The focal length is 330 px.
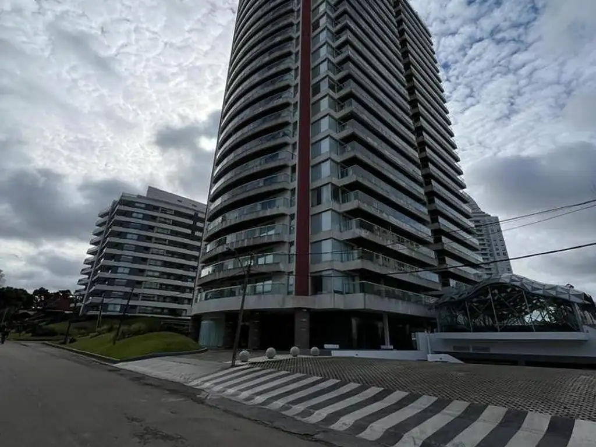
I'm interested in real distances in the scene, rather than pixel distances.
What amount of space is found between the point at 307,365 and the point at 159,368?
28.3ft

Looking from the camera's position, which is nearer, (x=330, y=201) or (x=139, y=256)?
(x=330, y=201)

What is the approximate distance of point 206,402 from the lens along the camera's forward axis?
34.4 ft

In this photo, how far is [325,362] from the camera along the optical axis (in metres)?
18.1

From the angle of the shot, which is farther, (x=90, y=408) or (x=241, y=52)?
(x=241, y=52)

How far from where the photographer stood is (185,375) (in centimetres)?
1598

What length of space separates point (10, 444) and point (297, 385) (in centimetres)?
819

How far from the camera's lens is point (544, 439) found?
6328 mm

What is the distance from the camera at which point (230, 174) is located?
1646 inches

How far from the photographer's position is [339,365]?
656 inches

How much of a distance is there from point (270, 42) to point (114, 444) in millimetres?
51174

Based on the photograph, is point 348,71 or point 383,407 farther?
point 348,71

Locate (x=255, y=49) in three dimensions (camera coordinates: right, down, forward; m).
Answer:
(-6.50, -26.41, 49.56)

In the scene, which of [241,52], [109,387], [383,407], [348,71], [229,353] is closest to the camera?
[383,407]

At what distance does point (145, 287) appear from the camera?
239ft

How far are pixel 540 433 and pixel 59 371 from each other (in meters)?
21.4

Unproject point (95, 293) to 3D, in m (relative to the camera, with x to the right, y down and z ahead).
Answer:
(-43.69, 15.02, 70.44)

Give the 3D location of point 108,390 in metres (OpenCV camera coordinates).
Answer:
(-7.04, 6.20, 12.12)

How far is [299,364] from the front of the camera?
17.3 meters

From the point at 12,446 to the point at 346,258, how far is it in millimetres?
27656

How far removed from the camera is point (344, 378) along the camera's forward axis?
1277 cm

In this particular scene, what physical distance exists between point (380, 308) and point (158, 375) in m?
20.2

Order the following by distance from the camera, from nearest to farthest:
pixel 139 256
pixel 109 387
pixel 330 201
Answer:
pixel 109 387
pixel 330 201
pixel 139 256
